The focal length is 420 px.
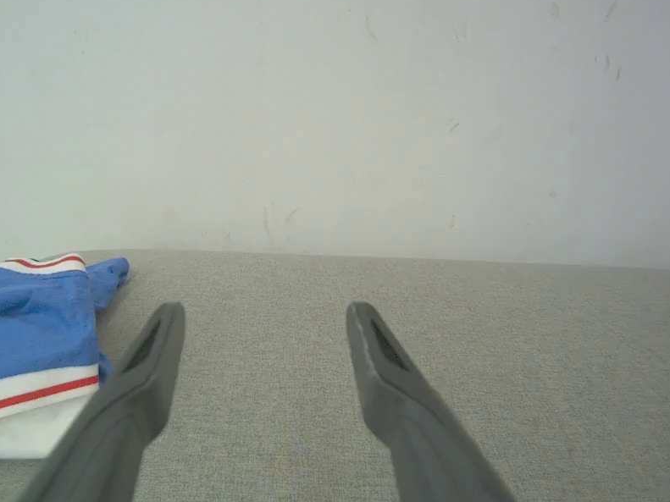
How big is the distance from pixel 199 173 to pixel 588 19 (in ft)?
1.64

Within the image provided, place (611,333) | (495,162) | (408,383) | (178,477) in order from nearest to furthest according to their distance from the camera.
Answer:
(408,383) < (178,477) < (611,333) < (495,162)

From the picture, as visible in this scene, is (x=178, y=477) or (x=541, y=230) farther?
(x=541, y=230)

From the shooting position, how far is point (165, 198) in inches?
23.07

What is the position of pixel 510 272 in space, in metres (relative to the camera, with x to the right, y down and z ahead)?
(0.186, 0.024, 0.466)

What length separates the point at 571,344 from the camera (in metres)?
0.35

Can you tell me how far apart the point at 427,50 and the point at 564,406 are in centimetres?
41.1

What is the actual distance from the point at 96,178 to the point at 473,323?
52.9 centimetres

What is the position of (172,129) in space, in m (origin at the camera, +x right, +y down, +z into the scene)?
(-0.215, -0.162, 0.540)

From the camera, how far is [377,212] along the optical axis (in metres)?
0.61

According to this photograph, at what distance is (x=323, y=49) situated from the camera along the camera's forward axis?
1.667 feet

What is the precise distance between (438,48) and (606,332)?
0.35 meters

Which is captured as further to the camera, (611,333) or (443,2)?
(443,2)

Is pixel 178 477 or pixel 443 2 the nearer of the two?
pixel 178 477

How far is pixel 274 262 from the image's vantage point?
463 mm

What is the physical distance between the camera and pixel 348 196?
0.60m

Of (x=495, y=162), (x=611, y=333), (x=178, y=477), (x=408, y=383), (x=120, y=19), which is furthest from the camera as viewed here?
(x=495, y=162)

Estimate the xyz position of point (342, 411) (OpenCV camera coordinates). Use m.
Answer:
(0.005, 0.107, 0.268)

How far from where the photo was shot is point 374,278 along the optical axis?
1.412ft

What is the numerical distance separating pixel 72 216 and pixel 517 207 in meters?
0.65

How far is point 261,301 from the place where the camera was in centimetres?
37.6

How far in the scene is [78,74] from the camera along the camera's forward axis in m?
0.50

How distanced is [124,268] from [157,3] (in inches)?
12.33
